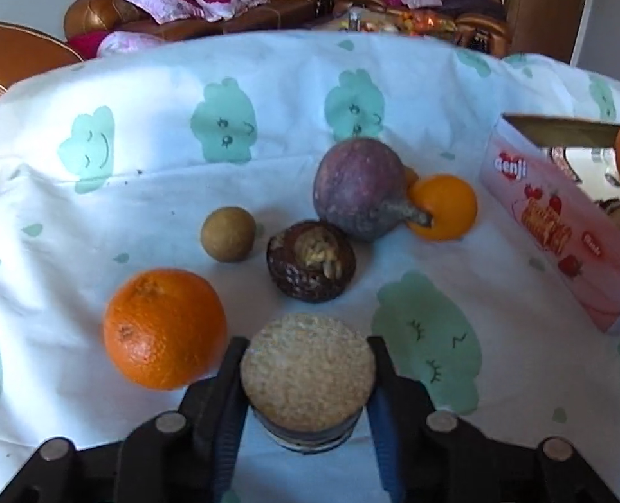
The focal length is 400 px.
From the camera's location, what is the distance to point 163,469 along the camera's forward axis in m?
0.06

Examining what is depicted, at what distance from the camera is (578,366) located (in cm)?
14.6

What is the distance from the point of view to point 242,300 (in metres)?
0.17

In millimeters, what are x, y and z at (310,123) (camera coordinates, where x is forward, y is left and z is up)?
(263, 0, 89)

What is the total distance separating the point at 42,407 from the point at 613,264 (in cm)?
26.2

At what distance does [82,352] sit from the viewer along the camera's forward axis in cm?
14.1

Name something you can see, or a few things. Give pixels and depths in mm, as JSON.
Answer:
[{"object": "dark seedy half fruit", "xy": [311, 261], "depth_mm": 163}, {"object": "purple passion fruit", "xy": [361, 187], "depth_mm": 170}, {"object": "small brown round fruit", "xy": [227, 234], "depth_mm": 176}, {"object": "small orange", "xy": [443, 207], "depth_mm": 187}, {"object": "big orange", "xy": [164, 327], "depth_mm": 124}]

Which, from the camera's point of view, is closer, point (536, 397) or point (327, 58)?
point (536, 397)

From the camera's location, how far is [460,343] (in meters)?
0.16

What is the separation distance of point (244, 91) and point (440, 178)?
14.5 cm

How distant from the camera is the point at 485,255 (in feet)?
0.64

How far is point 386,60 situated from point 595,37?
4280 millimetres

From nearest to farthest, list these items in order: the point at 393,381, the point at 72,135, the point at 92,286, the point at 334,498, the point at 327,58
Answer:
1. the point at 393,381
2. the point at 334,498
3. the point at 92,286
4. the point at 72,135
5. the point at 327,58

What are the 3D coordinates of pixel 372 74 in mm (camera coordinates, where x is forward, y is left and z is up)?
(263, -45, 129)

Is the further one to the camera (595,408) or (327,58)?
(327,58)

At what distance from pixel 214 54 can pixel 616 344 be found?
0.31 meters

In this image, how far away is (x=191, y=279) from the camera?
139 millimetres

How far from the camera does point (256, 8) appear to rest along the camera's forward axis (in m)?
2.43
